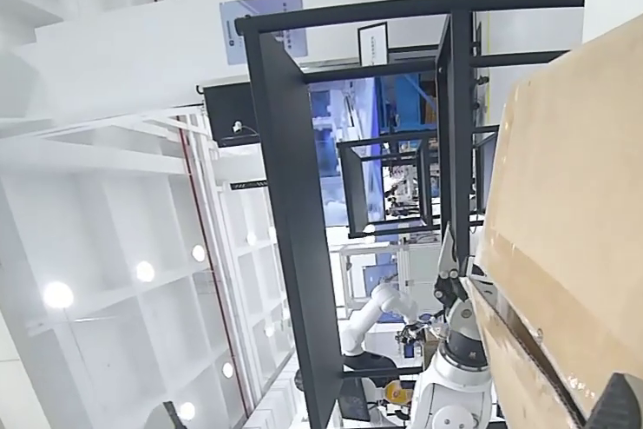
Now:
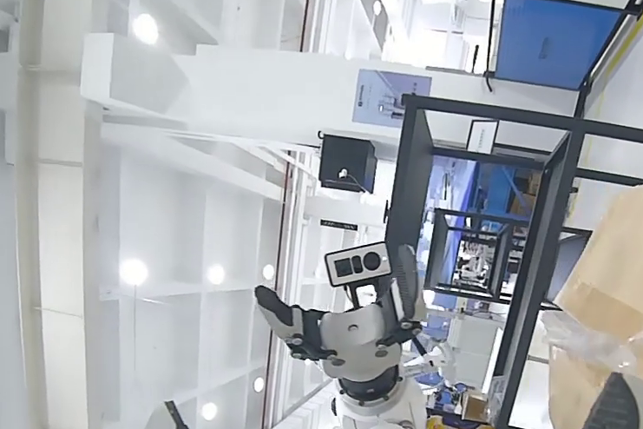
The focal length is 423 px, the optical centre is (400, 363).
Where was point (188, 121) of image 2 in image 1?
[56, 115]
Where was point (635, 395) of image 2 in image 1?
on the gripper
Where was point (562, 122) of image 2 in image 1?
[441, 6]
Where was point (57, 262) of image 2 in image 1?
out of view
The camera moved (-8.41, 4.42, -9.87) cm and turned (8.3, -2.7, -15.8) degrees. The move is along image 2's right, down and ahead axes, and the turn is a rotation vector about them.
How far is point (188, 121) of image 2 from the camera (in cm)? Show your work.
Same point in image 1: (56, 115)
Lens distortion: too large to triangulate
Depth by eye ≈ 362.9 cm
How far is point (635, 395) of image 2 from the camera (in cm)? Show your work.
Same point in image 1: it moves with the camera, so can't triangulate
Depth by eye ≈ 8.8 cm
